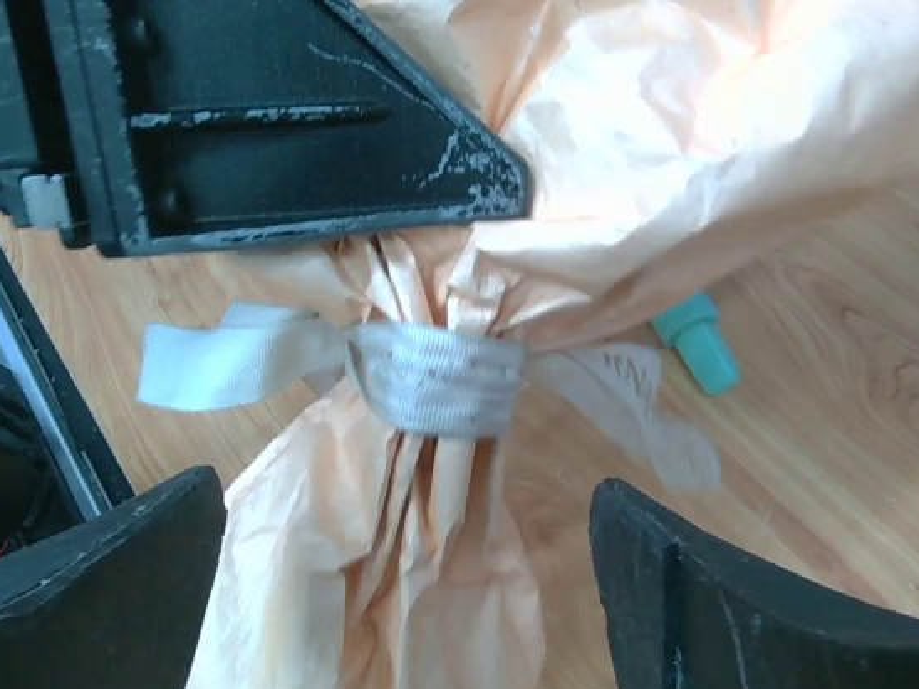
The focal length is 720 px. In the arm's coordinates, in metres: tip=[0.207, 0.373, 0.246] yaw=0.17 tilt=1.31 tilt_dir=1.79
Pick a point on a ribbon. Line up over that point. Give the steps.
Ribbon: at (436, 376)
Going straight down, the gripper lands at: (421, 507)
Gap right in the picture ≈ 0.007 m
Gap up in the picture ≈ 0.023 m
Picture right, in the arm's axes = (cos(yaw), sin(yaw)) = (cos(0.17), sin(0.17)) = (0.986, 0.169)
Picture up, in the arm's axes = (-sin(yaw), cos(yaw)) = (-0.169, 0.986)
Move = gap right · picture right + gap up · picture up = 0.007 · (0.986, 0.169) + 0.023 · (-0.169, 0.986) = (0.003, 0.024) m
Target = tip + move = (0.207, 0.373) + (0.003, 0.024) = (0.210, 0.397) m
Length of the move = √(0.003² + 0.024²) = 0.024 m
Lined up already (within 0.02 m)? 0.024 ≥ 0.02, so no
